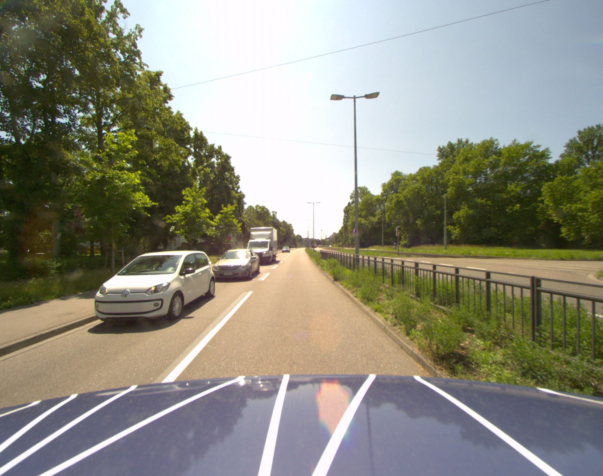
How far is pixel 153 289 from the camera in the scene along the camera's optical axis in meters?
4.97

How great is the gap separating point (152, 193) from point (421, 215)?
63.1 m

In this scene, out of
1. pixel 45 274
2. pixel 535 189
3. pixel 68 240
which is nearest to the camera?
pixel 45 274

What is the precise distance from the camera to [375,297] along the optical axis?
238 inches

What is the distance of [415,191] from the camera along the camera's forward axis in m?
63.8

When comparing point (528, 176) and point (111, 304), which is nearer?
point (111, 304)

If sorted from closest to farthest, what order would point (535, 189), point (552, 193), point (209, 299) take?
point (209, 299), point (552, 193), point (535, 189)

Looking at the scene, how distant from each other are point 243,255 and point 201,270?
5.82m

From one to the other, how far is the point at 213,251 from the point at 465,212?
48710 mm

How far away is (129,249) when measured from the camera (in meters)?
17.2

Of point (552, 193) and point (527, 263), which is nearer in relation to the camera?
point (527, 263)

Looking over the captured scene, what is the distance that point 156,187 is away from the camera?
72.0ft

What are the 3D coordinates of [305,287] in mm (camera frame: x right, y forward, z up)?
(112, 9789, -1950)

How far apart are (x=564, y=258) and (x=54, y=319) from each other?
1192 inches

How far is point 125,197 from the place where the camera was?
9.71m

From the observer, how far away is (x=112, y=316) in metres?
4.59

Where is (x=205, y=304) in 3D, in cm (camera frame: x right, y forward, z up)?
(-284, 720, -195)

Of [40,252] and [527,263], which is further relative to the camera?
[527,263]

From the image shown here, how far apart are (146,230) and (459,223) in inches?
2266

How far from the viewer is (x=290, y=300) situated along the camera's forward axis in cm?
758

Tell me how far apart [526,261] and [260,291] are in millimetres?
22990

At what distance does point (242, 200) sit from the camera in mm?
39254

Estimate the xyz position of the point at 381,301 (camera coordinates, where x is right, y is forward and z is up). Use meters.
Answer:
(2.07, 6.75, -1.68)
